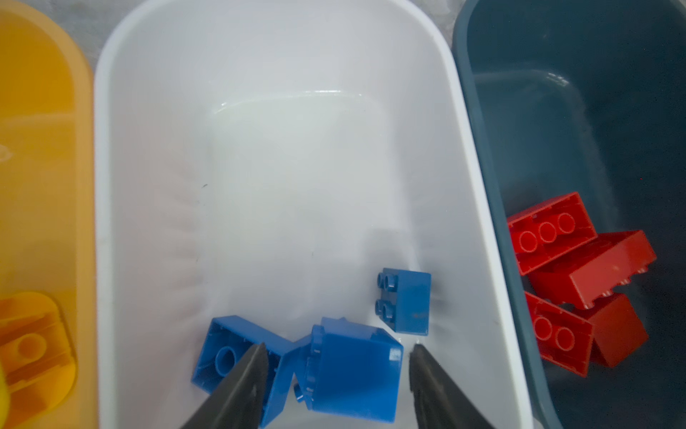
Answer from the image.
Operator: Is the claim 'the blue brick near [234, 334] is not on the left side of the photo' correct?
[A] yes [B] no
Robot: [B] no
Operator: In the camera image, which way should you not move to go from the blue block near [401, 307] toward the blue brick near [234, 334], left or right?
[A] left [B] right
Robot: [B] right
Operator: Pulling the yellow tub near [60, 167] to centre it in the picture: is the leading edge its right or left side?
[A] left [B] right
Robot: [B] right
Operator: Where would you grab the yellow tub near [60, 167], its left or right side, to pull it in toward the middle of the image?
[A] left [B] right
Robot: [B] right
